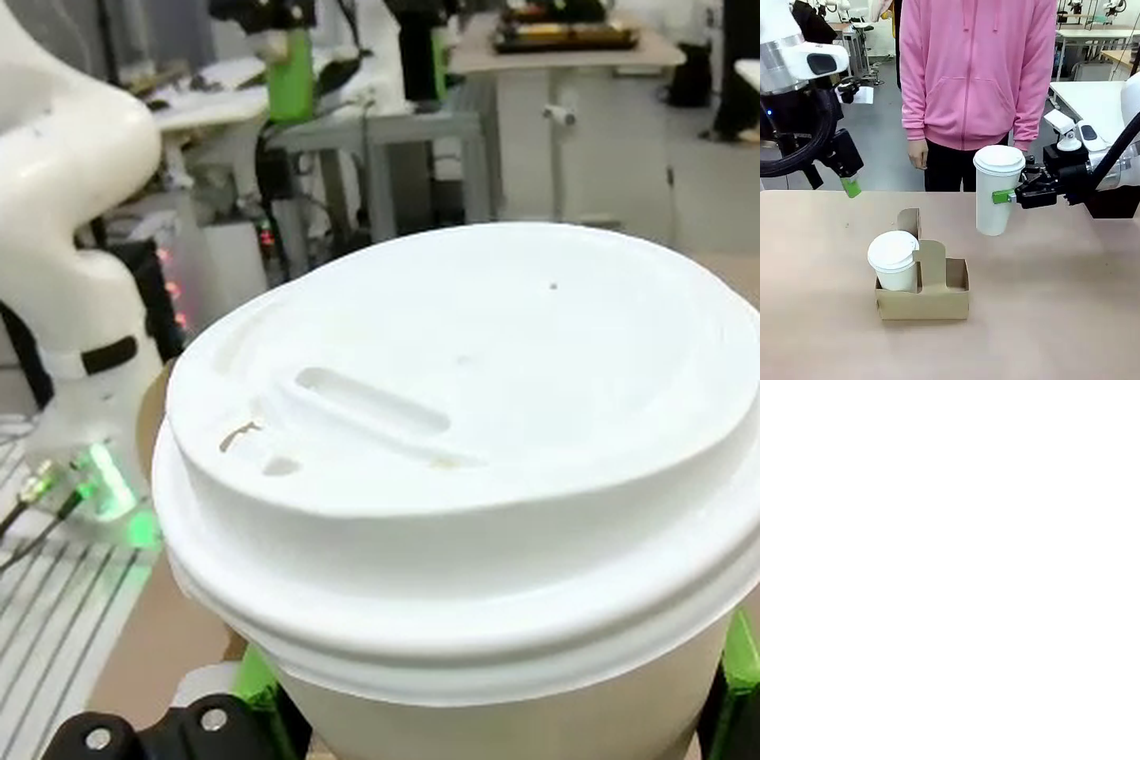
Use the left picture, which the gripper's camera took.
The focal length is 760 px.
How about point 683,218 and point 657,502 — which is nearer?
point 657,502

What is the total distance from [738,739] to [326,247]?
2463 mm

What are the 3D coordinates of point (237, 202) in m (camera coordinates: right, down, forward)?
(-0.450, -0.554, 2.336)

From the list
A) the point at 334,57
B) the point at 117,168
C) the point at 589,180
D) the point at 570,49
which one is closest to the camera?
the point at 117,168

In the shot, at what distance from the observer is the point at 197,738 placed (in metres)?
0.096

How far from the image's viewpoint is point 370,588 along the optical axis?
7.2 cm

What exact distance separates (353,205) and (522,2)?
0.965 metres

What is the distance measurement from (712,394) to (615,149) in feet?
13.320

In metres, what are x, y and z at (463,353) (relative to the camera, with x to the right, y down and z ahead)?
(0.010, -0.003, 0.091)

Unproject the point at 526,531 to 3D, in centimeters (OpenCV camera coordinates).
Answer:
(1.3, 1.4, 6.7)

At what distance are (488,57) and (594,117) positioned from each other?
275.1cm

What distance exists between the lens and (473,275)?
10.6 cm

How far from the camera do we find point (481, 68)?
5.895 ft

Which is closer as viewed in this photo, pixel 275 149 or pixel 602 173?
pixel 275 149

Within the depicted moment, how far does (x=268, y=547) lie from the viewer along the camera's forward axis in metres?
0.077

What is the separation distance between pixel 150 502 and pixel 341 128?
4.817ft

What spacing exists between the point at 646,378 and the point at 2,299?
67.4 centimetres

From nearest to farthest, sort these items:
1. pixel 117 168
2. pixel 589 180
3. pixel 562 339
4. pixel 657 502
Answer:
pixel 657 502 → pixel 562 339 → pixel 117 168 → pixel 589 180

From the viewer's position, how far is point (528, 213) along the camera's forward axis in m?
3.128

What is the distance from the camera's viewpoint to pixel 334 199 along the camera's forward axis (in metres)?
2.448

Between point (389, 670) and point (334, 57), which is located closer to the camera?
point (389, 670)

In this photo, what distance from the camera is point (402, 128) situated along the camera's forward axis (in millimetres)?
1970

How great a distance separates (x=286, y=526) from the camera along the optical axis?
0.241 ft
